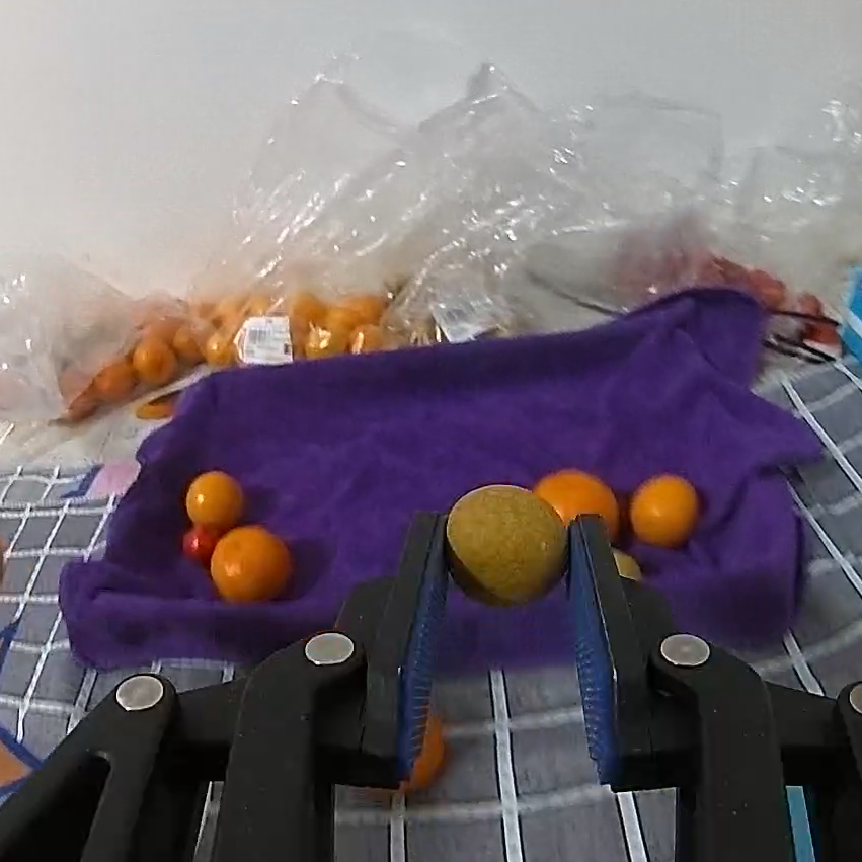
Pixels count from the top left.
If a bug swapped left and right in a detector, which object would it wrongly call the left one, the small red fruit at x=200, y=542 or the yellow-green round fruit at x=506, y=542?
the yellow-green round fruit
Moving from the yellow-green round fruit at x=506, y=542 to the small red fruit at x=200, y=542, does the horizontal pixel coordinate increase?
no
